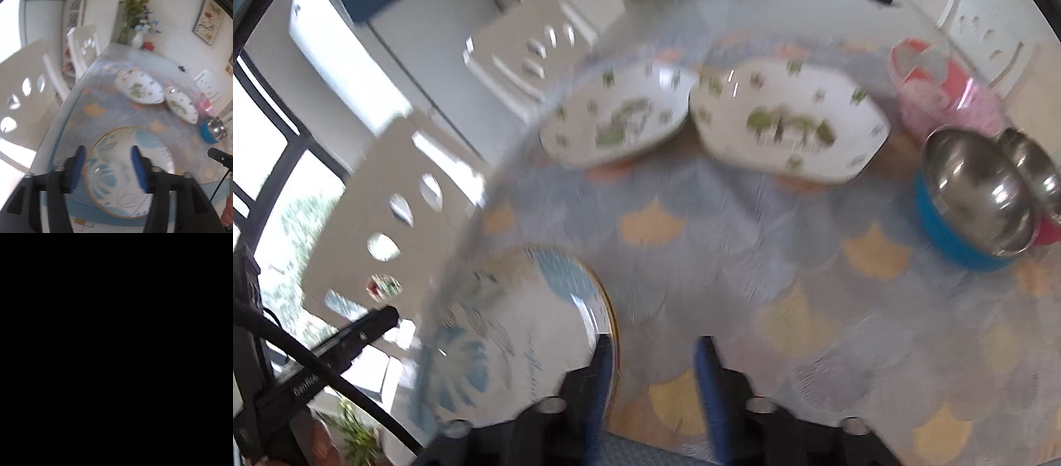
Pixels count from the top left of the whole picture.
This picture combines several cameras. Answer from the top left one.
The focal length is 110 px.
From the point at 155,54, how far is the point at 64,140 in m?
1.012

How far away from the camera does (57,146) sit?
0.211 m

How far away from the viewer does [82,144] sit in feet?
0.752

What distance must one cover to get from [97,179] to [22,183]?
16.7 cm

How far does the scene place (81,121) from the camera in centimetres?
26.4

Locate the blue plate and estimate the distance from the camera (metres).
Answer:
(126, 179), 0.206 metres

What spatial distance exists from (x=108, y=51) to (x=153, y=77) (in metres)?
0.322

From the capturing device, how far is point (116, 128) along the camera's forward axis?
0.912 ft

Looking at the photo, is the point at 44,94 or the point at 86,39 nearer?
the point at 44,94

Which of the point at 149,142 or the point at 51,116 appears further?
the point at 51,116

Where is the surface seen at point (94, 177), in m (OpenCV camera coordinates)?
(-0.042, 0.122, 0.194)

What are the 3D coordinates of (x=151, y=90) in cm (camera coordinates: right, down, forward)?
(13.9, -10.3, 41.3)

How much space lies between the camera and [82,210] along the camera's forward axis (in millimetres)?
145

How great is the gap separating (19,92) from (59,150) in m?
0.193

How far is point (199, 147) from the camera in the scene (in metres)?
0.314

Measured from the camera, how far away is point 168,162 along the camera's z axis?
210 millimetres

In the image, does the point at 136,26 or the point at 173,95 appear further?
the point at 136,26

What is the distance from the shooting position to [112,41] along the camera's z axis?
79.7 cm
